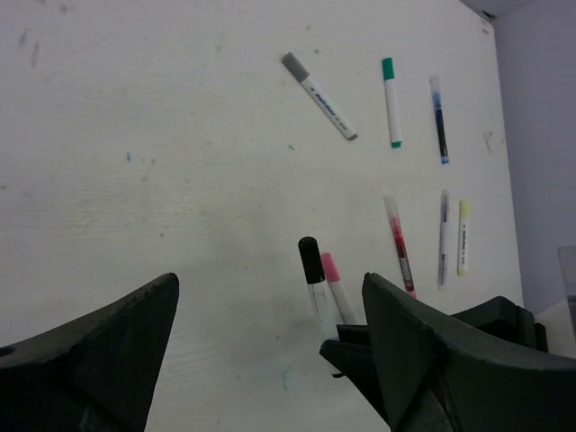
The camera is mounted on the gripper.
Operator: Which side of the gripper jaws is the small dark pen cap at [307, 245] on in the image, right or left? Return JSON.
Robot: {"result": "right"}
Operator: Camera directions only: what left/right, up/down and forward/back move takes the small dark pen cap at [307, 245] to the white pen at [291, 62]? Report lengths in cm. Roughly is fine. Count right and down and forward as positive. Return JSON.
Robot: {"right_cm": -1, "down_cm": -18, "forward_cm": 14}
